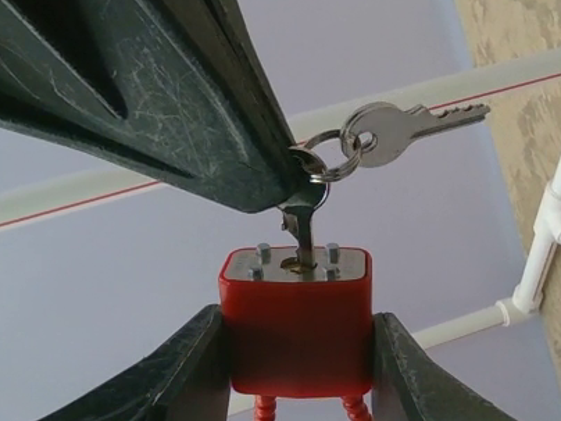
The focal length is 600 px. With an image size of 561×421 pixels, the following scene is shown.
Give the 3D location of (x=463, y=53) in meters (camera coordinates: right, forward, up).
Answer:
(0.243, 0.776, 0.208)

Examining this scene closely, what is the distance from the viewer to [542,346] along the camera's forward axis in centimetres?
75.2

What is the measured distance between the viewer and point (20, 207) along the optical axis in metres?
0.406

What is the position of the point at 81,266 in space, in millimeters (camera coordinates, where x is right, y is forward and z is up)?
(-234, 729, -66)

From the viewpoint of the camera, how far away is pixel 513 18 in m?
0.612

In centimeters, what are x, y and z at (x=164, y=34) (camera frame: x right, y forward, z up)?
(-1.9, 10.3, 3.0)

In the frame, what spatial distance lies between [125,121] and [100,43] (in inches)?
0.60

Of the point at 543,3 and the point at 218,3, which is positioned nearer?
the point at 218,3

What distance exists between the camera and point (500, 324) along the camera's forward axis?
28.38 inches

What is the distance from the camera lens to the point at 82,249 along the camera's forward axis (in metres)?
0.729

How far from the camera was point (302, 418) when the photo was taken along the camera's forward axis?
0.741 m

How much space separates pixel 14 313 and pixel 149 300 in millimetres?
154

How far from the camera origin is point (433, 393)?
87 millimetres

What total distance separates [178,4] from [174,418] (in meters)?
0.066

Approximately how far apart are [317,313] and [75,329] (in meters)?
0.661

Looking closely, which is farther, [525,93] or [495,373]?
[495,373]

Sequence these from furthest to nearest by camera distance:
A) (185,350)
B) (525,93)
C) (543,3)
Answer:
(525,93), (543,3), (185,350)

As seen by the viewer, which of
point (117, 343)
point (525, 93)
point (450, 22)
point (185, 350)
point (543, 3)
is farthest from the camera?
point (450, 22)

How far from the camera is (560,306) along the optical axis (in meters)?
0.665

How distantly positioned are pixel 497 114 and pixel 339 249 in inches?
25.03

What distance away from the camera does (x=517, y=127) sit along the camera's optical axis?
2.184ft

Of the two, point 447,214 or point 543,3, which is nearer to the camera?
point 543,3

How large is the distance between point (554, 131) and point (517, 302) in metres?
0.228
